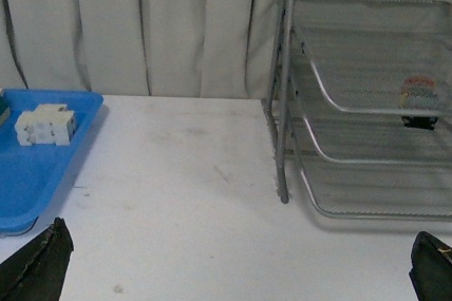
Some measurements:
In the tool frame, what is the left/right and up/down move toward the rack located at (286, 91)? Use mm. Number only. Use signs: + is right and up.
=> 105, -143
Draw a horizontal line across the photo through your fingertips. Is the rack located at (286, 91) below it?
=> no
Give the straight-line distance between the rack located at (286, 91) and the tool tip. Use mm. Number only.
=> 447
